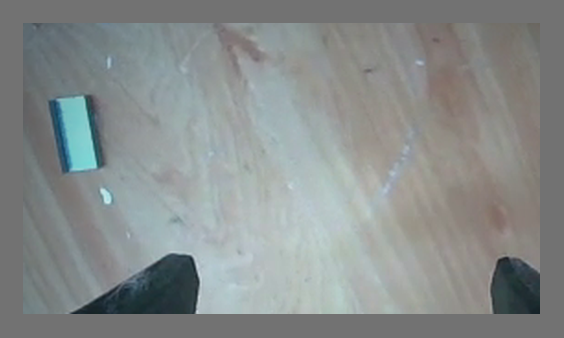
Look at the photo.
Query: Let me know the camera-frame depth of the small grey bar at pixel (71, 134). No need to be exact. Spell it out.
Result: Twenty-five centimetres.
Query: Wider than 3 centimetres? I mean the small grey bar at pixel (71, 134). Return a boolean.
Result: False
